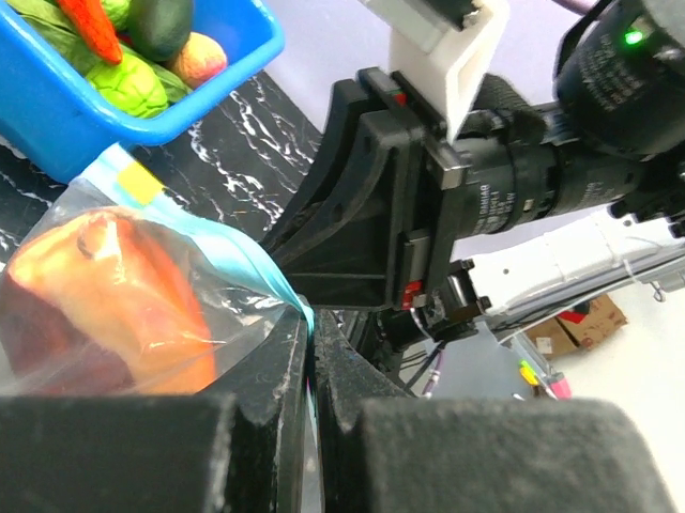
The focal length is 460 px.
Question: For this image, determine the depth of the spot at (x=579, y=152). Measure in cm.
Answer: 21.4 centimeters

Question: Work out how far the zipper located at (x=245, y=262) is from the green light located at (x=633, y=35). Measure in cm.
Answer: 15.1 centimeters

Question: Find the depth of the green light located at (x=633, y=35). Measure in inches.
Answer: 6.4 inches

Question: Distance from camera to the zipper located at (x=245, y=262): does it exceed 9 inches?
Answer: No

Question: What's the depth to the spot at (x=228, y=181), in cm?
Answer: 52.9 centimeters

